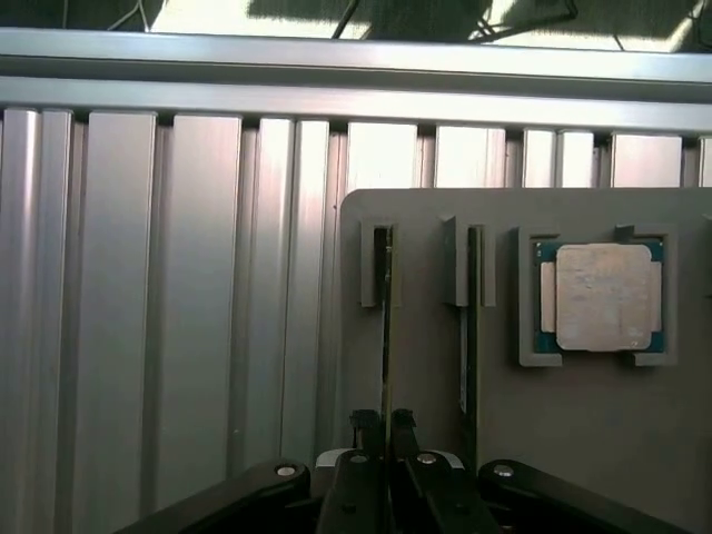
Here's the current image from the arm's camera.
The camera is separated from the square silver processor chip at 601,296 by 174 mm.
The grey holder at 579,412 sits 187 mm from the camera.
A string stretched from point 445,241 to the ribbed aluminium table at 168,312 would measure 128 mm.
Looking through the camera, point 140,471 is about 198 mm away.
